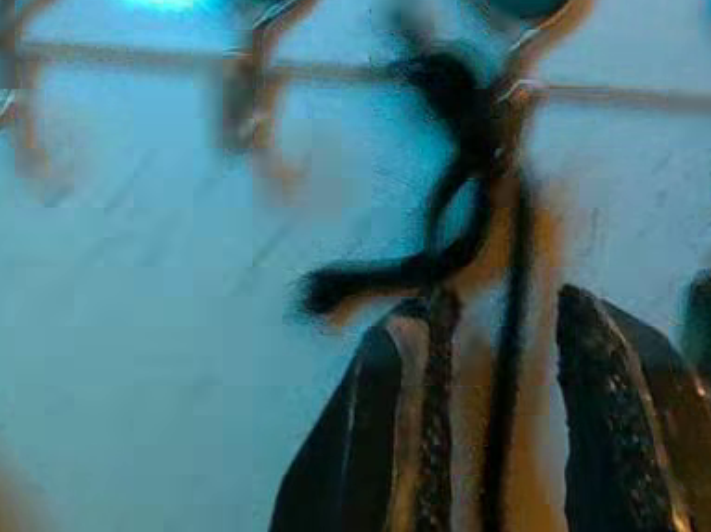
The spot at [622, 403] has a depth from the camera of 8.0 cm.
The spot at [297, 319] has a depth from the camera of 12.8 cm.
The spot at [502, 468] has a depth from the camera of 12.2 cm.
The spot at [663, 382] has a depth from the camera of 8.1 cm.
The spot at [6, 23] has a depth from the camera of 13.2 cm.
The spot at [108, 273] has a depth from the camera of 13.3 cm.
